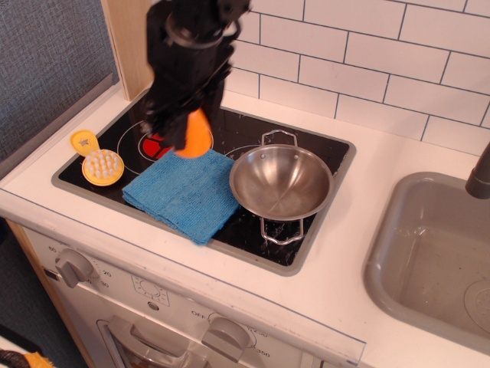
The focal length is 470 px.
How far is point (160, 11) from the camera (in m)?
0.333
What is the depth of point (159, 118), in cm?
35.6
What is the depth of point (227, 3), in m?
0.302
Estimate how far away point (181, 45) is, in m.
0.320
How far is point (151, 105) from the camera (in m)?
0.338
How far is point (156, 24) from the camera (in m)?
0.330
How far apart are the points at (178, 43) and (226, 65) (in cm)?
8.8
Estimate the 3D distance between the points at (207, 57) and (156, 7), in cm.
5.0
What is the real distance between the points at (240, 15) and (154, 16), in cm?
6.0
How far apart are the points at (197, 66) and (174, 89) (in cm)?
2.6
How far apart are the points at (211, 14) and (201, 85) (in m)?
0.065
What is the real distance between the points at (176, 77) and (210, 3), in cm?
7.2
